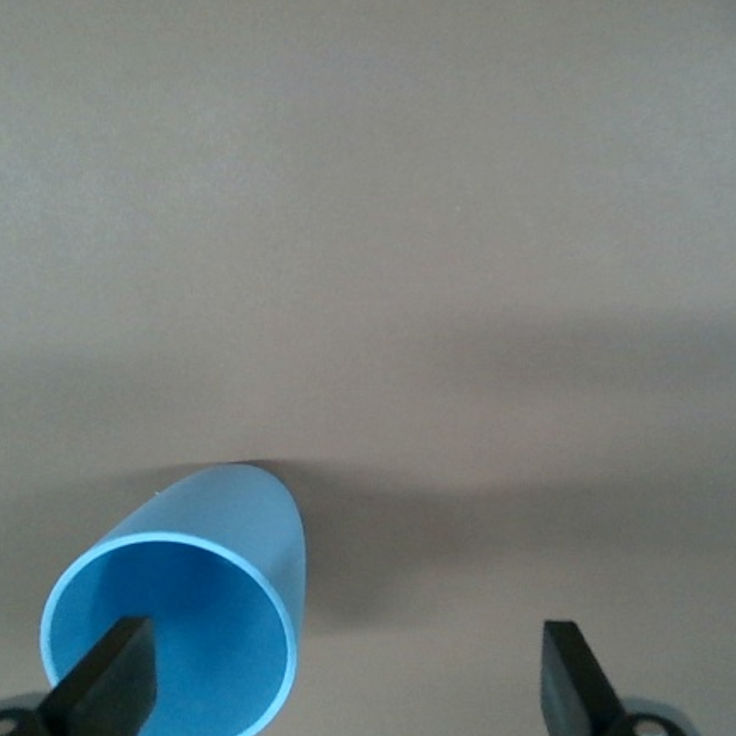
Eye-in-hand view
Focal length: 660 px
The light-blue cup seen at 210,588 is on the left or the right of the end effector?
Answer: left
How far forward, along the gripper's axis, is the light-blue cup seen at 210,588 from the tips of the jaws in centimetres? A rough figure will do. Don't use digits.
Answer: thirteen centimetres
